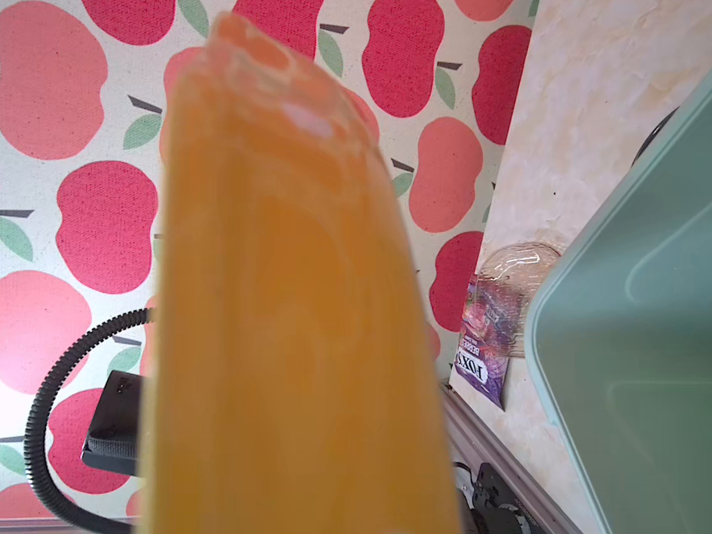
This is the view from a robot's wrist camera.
Q: Am I right that the point at (568, 478) is closer to the camera than the point at (6, 204), or not? Return a boolean.
A: True
Q: The point at (667, 190) closer than 170 millimetres to the lens? Return a boolean.
A: False
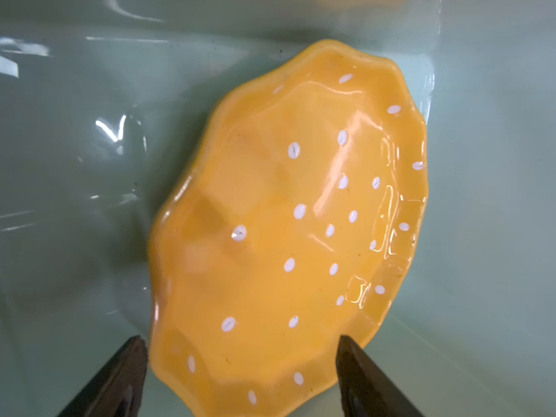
Q: Am I right that the point at (384, 91) is closer to the camera than the point at (527, 57), or not? Return a boolean.
A: True
Q: The point at (370, 282) closer than 92 millimetres to the lens? Return a boolean.
A: False
